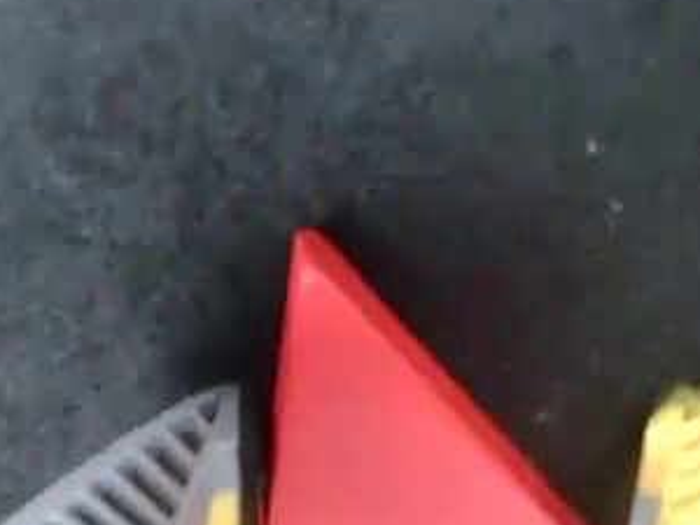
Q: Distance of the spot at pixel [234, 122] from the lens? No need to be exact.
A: 8 cm
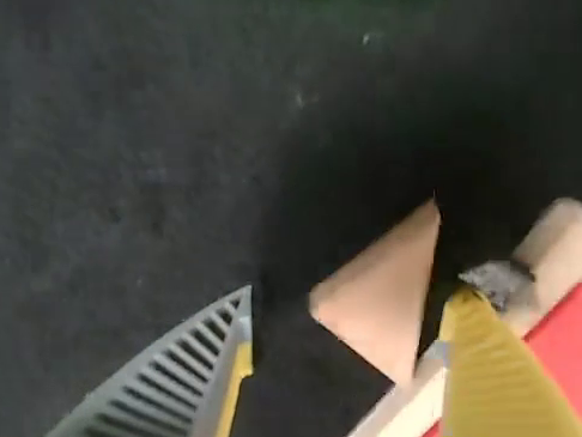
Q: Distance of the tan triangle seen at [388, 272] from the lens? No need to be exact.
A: 11 cm
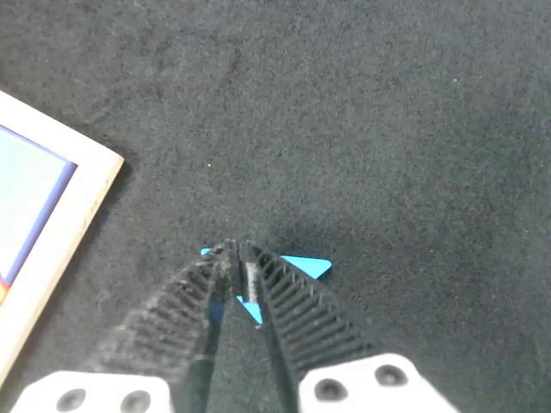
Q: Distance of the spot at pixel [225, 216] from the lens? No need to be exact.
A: 15 cm
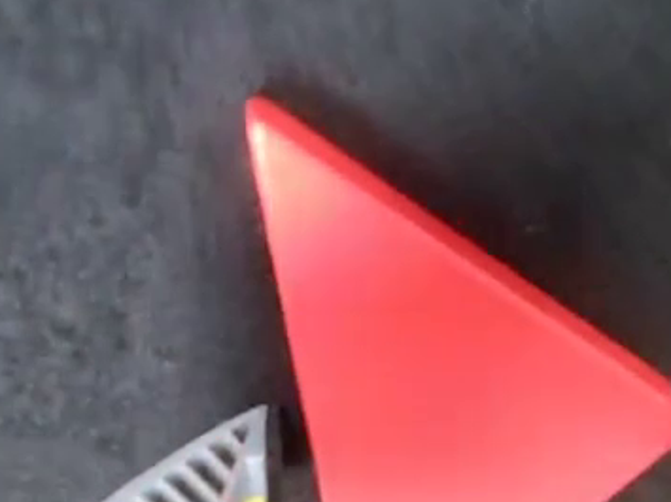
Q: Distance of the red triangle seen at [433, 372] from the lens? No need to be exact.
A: 10 cm
